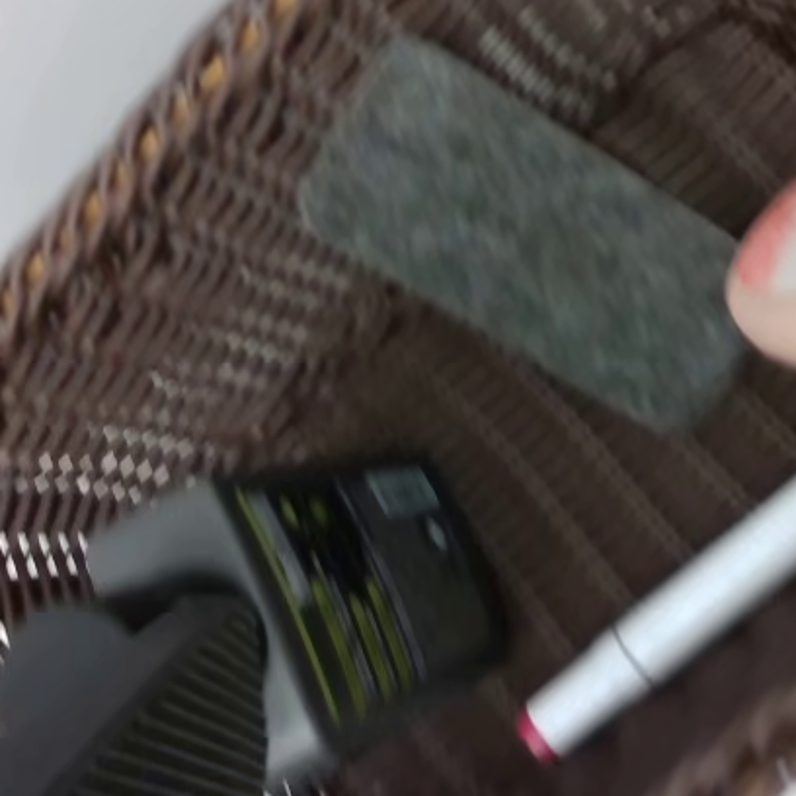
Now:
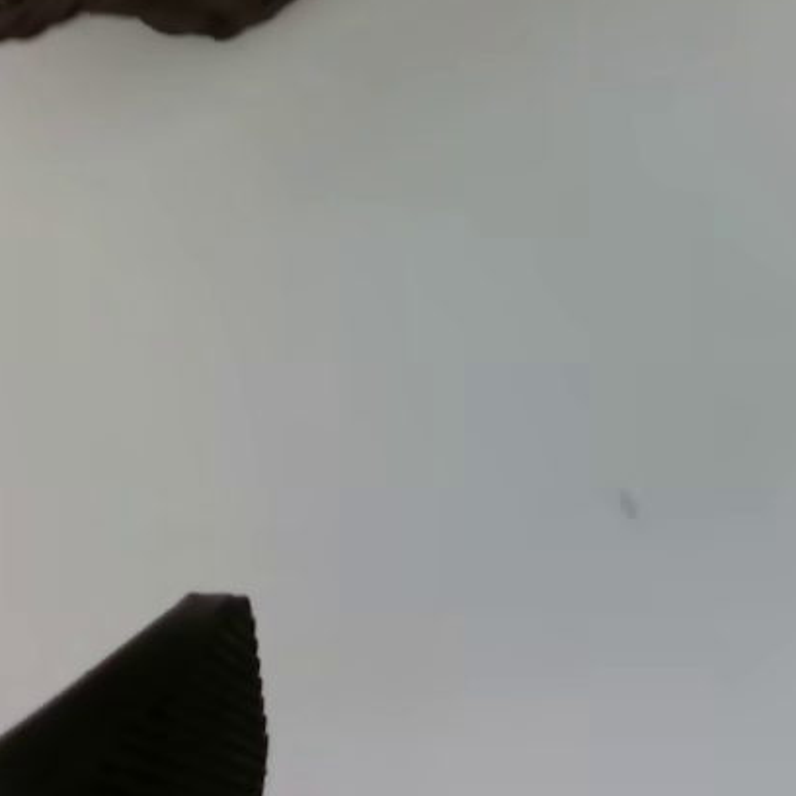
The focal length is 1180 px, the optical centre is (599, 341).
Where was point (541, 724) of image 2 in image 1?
out of view
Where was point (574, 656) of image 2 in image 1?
out of view
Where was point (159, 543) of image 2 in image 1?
out of view
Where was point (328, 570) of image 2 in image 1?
out of view
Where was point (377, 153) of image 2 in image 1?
out of view
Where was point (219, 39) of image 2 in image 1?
out of view
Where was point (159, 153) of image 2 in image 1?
out of view
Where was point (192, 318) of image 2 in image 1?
out of view
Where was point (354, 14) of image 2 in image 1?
out of view
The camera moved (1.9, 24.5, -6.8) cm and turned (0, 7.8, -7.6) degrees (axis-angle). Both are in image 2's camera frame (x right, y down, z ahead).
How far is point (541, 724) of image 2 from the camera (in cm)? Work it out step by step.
Match in image 1: out of view, so can't triangulate
Depth: about 35.9 cm
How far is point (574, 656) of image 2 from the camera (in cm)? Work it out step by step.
Match in image 1: out of view, so can't triangulate
Depth: about 35.9 cm
